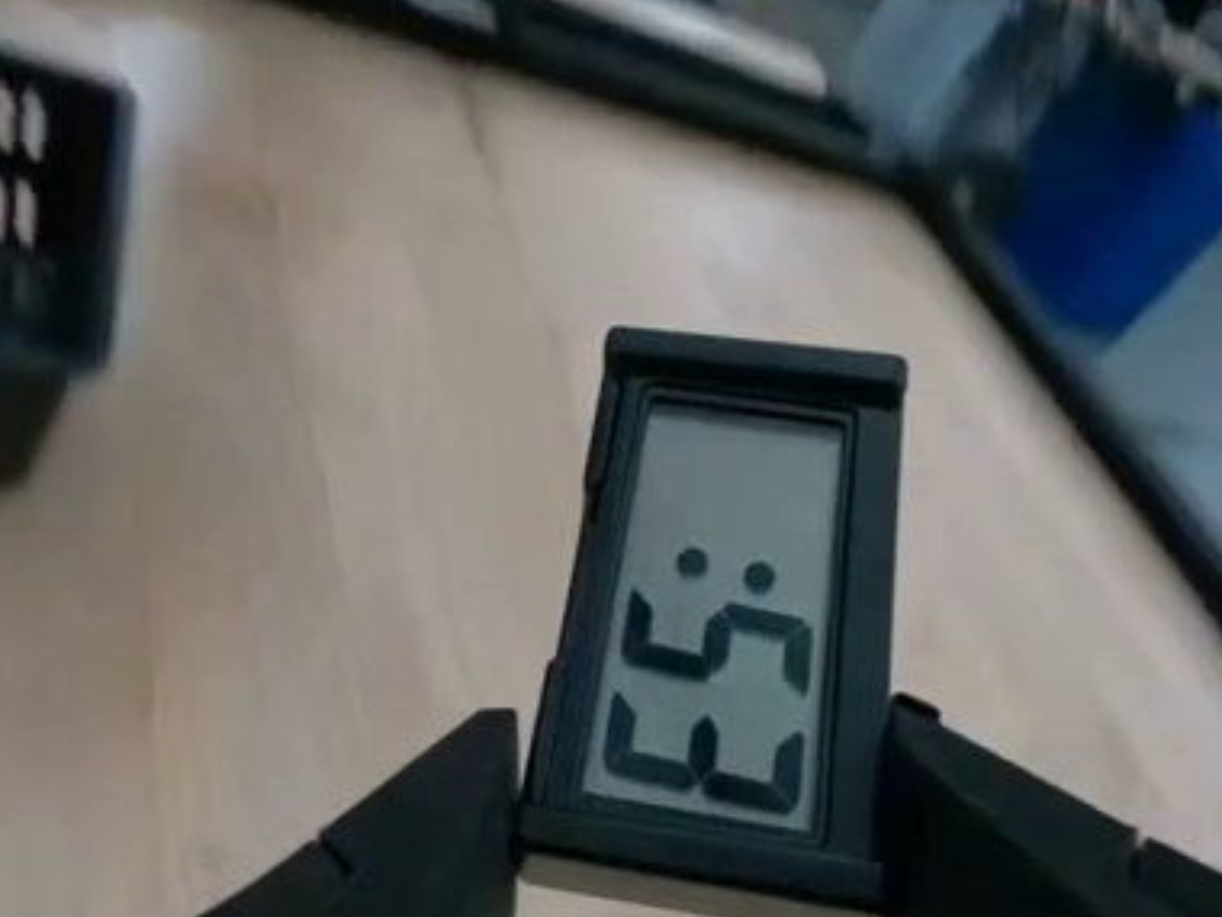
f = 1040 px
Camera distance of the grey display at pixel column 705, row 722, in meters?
I'd estimate 0.093 meters.

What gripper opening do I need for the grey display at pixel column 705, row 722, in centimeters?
About 2.0 centimeters, judging by the image.

